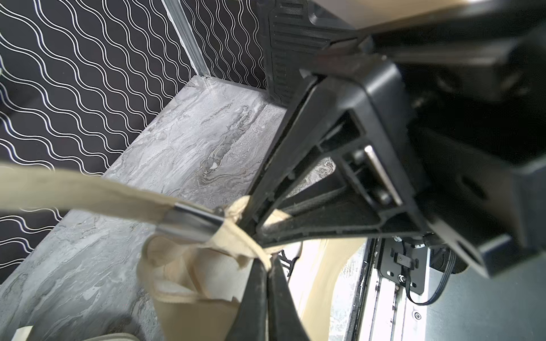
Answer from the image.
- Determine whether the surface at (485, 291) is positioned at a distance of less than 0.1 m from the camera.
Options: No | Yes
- No
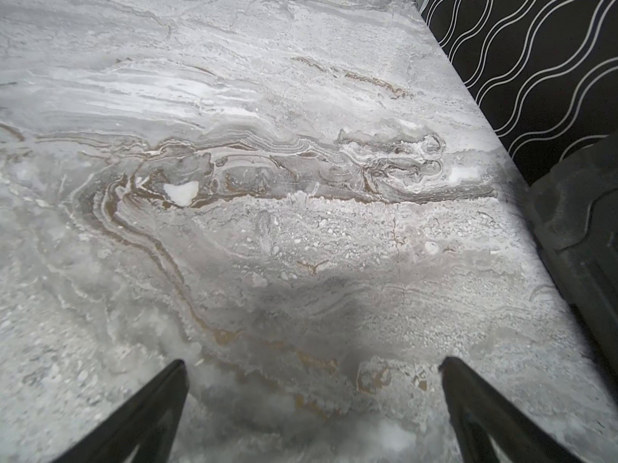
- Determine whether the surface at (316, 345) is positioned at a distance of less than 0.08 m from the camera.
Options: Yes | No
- No
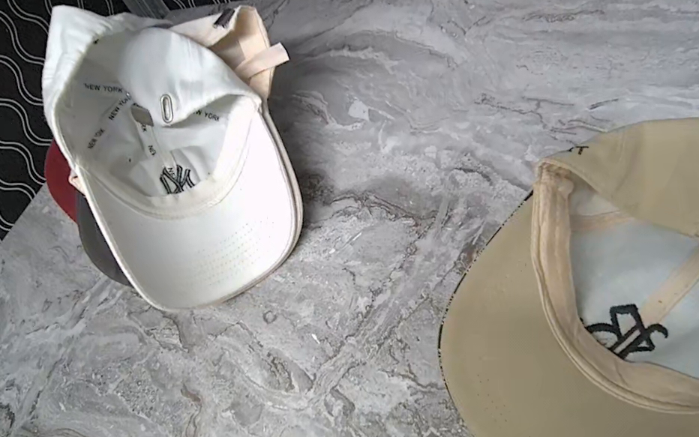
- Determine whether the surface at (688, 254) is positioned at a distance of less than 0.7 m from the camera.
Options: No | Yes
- Yes
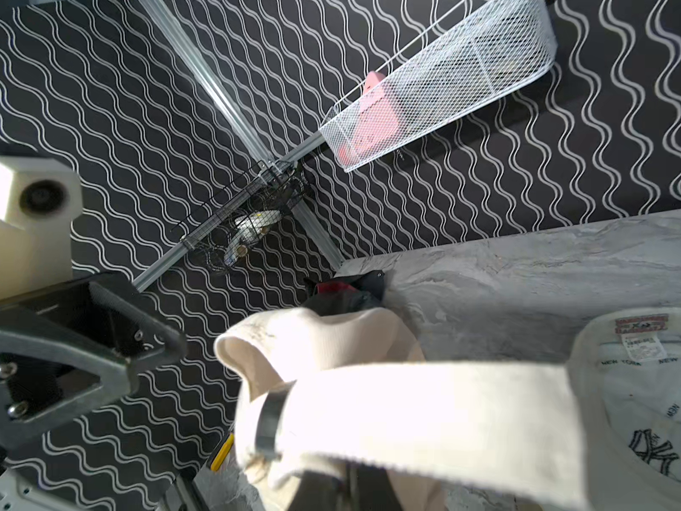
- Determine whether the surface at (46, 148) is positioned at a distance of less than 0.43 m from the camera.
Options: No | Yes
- No
